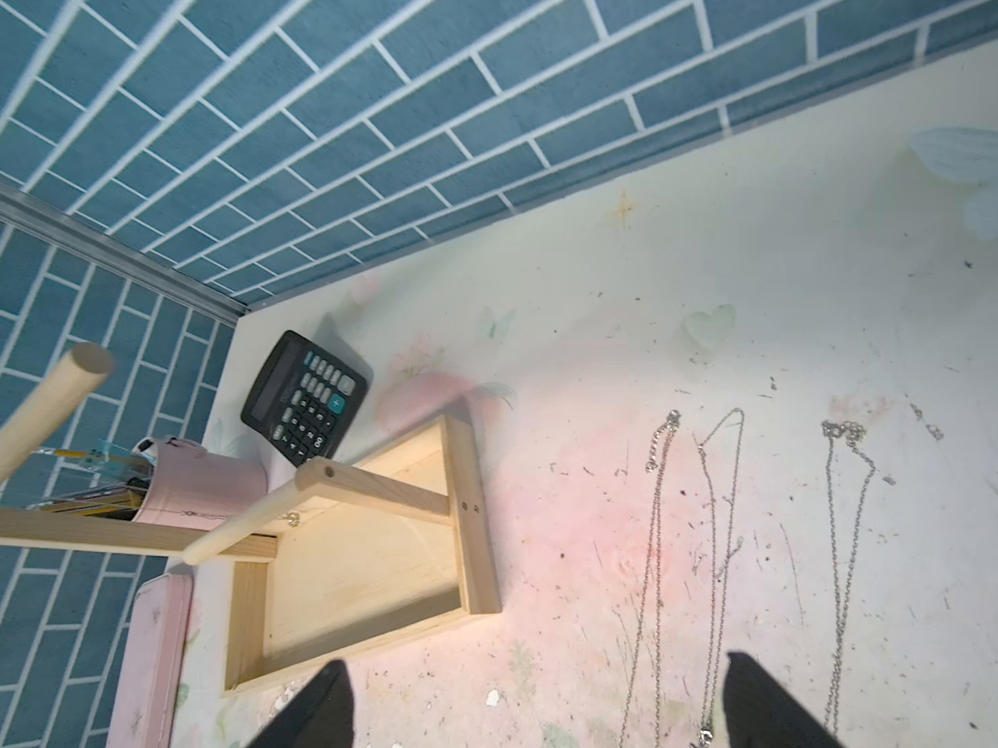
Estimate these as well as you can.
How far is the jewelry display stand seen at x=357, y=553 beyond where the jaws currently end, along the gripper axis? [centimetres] The along-axis distance from the fingertips to the jewelry display stand seen at x=357, y=553 works out to 27.6 centimetres.
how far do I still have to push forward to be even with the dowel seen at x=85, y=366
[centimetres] Depth-wise, along the approach, the dowel seen at x=85, y=366 lies in front of the fingers by 15.6 centimetres.
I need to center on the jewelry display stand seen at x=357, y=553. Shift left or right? The jewelry display stand seen at x=357, y=553 lies to the gripper's left.
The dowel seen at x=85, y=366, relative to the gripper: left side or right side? To center on the dowel seen at x=85, y=366, the arm must translate left.
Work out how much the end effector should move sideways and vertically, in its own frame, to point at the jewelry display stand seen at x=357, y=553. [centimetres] To center the jewelry display stand seen at x=357, y=553 on the tool axis, the gripper moves 16.4 centimetres left and 22.2 centimetres down.
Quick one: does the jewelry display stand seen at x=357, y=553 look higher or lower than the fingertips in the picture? The jewelry display stand seen at x=357, y=553 is higher in the picture.
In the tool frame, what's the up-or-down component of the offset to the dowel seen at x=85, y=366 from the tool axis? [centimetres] Seen from the wrist camera, the dowel seen at x=85, y=366 sits off the gripper axis vertically, at 0.4 centimetres up.
